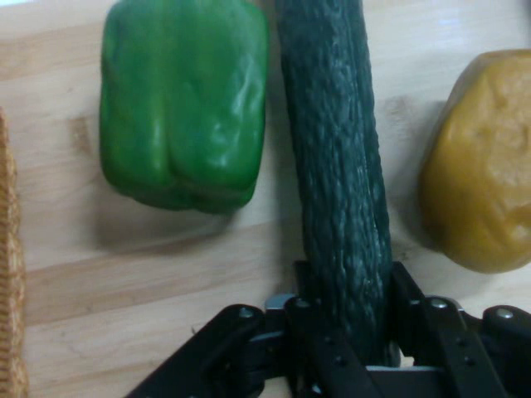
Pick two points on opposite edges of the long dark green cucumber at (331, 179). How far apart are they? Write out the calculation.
Real size ~ 2.9 cm
Edge pixels: (299, 183), (382, 173)
Apparent size = sqrt((382 - 299)**2 + (183 - 173)**2) = 84 px
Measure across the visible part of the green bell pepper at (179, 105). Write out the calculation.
Real size ~ 5.9 cm
Edge pixels: (99, 103), (264, 108)
Apparent size = sqrt((264 - 99)**2 + (108 - 103)**2) = 165 px
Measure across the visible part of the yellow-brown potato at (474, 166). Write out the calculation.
Real size ~ 8.4 cm
Edge pixels: (474, 60), (474, 270)
Apparent size = 270 - 60 = 210 px
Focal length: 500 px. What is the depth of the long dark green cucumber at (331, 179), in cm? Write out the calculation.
Depth = focal length * real size / apparent size = 500 * 2.9 / 84 = 17.3 cm
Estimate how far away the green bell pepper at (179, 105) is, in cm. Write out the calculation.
Depth = focal length * real size / apparent size = 500 * 5.9 / 165 = 17.9 cm
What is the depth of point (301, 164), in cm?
17.6
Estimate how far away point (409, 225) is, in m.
0.220
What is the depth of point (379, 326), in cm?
15.8
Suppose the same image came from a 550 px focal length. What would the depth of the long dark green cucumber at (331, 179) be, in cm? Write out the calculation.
Depth = focal length * real size / apparent size = 550 * 2.9 / 84 = 19.0 cm
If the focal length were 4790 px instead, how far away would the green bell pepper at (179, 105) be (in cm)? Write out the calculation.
Depth = focal length * real size / apparent size = 4790 * 5.9 / 165 = 171.3 cm
